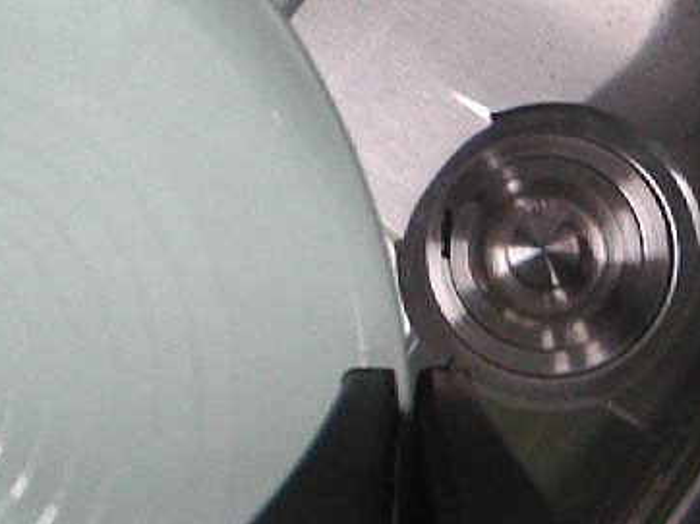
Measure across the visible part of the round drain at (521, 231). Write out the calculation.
Physical size ≈ 12.2 cm
Endpoints: (441, 172), (652, 328)
Apparent size = √((652 - 441)² + (328 - 172)²) = 262 px
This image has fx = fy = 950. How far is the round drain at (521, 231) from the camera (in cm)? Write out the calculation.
Distance from the camera = focal length · physical size / apparent size = 950 · 12.2 / 262 = 44.2 cm
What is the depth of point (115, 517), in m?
0.148
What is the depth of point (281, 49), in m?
0.131
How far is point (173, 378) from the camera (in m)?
0.146
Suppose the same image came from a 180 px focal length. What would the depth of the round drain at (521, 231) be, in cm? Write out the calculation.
Distance from the camera = focal length · physical size / apparent size = 180 · 12.2 / 262 = 8.4 cm
